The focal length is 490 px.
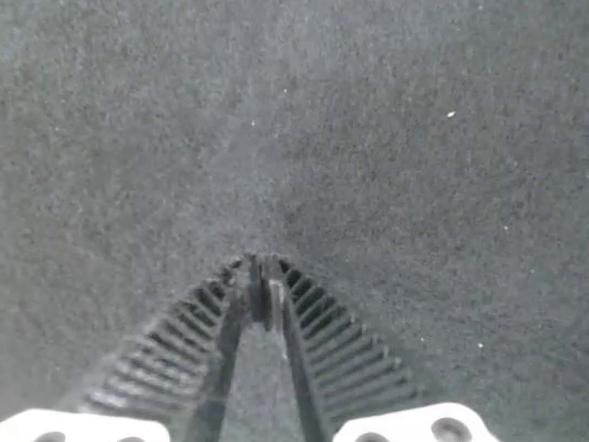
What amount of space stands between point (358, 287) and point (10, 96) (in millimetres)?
108

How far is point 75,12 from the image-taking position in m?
0.128

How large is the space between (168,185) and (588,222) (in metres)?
0.108

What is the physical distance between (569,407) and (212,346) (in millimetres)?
101

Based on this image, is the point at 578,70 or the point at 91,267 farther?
the point at 91,267

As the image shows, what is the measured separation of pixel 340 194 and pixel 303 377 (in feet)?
0.168

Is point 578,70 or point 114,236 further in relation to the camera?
point 114,236

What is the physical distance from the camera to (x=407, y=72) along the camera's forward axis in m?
0.122

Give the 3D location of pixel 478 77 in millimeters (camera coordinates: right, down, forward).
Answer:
(45, -35, 120)

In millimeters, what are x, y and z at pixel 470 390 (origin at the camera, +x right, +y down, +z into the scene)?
(48, 46, 137)

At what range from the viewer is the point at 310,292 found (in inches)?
4.47

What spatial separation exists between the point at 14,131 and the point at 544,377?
0.158 m

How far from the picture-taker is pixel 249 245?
0.136 meters

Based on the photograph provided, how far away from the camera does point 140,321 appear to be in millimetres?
144

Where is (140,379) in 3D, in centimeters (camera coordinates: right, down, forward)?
(-2.7, 2.8, 8.9)

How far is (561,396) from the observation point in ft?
0.443

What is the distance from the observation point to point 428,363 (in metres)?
0.137

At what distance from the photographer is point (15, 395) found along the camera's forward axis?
0.155 m

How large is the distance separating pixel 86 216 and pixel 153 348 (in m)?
0.059

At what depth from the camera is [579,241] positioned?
0.126 metres
